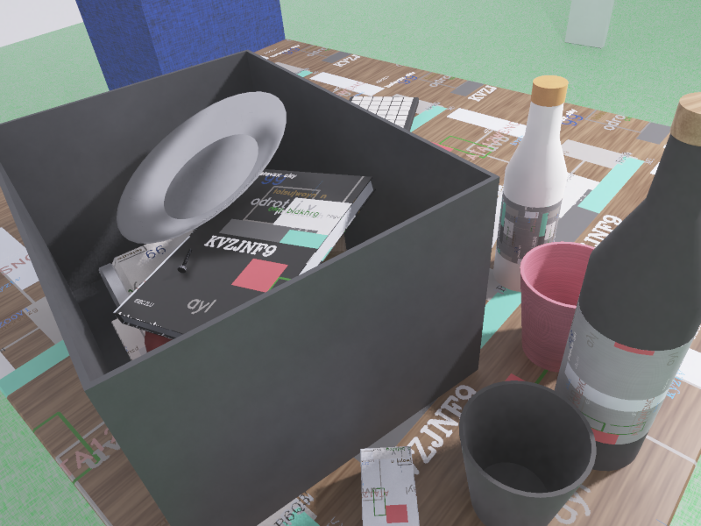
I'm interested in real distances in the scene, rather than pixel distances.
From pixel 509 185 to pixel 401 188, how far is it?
121 millimetres

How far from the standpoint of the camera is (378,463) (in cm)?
43.0

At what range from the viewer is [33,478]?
4.191ft

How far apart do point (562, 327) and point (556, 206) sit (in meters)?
0.136

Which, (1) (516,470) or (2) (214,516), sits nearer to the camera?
(2) (214,516)

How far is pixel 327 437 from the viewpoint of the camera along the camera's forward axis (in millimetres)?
432

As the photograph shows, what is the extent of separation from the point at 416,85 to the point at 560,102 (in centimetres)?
63.2

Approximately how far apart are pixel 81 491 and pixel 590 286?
446mm

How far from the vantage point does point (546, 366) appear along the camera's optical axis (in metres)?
0.526

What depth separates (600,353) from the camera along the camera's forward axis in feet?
1.227

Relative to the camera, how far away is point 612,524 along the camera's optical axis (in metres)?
0.415

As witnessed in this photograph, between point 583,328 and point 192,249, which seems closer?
point 583,328

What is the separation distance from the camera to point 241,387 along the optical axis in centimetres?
34.2

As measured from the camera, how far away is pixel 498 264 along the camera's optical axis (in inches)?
24.25

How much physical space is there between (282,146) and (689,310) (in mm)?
492

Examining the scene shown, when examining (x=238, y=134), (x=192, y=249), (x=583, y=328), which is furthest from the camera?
(x=238, y=134)

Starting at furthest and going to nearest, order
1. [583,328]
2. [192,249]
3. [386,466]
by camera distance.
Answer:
[192,249] > [386,466] > [583,328]

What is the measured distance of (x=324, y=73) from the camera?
117.0cm

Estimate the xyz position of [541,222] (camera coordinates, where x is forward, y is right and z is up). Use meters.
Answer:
(0.552, 0.194, 0.041)

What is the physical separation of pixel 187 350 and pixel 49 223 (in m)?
0.413

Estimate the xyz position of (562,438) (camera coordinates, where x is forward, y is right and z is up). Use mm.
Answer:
(406, 159, -131)

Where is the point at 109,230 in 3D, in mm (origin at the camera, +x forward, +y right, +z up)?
(661, -293, 40)

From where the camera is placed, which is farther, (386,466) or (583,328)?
(386,466)
